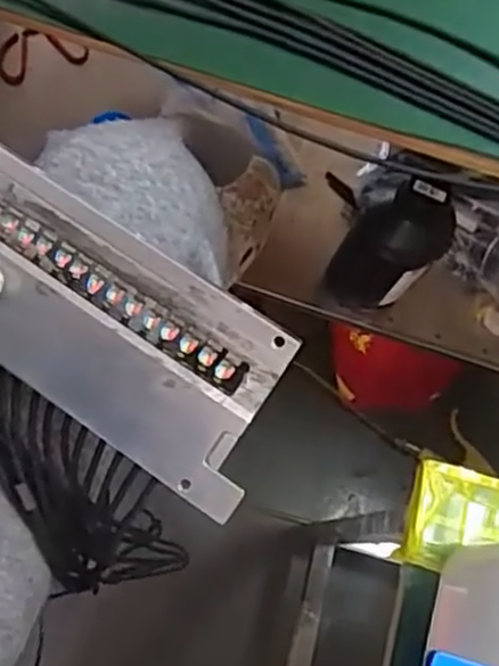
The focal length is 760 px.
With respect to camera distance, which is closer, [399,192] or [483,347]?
[399,192]

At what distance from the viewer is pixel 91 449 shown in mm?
466

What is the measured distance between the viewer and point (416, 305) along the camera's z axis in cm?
91.0

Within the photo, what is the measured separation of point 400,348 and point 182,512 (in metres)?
0.41

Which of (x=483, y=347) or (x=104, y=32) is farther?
(x=483, y=347)

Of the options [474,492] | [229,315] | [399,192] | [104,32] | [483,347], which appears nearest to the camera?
[229,315]

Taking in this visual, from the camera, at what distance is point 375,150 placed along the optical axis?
36.82 inches

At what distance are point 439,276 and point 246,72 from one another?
521mm

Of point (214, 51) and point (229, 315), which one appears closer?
point (229, 315)

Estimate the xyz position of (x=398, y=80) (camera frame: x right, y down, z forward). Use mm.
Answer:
(91, -157, 479)

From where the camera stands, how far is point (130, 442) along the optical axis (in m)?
0.40

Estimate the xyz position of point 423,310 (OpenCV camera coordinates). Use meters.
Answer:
(0.200, -0.027, 0.911)

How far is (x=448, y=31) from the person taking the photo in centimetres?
49.7

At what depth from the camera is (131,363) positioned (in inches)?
15.46

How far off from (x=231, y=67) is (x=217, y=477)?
0.25 m

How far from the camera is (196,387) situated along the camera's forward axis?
0.39 metres

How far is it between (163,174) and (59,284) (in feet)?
0.34

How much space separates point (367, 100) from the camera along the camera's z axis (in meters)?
0.47

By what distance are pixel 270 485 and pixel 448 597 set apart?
2.119 feet

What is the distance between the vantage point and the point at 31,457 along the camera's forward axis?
1.470 ft

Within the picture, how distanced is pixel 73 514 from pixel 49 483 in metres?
0.03

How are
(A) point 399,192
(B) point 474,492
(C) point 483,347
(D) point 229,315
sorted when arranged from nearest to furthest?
(D) point 229,315
(B) point 474,492
(A) point 399,192
(C) point 483,347

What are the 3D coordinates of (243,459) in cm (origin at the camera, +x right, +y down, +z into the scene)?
(-1.2, 19.4, 119.0)
